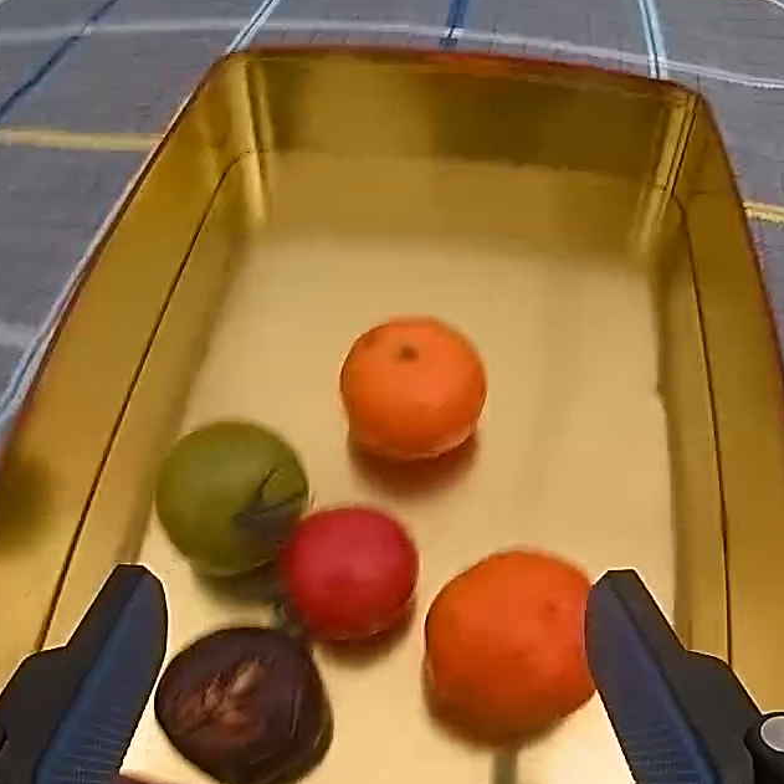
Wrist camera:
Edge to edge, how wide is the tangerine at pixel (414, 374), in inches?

1.5

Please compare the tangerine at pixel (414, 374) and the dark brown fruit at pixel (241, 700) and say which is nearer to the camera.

dark brown fruit

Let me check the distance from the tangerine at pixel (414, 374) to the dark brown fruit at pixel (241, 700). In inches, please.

3.5

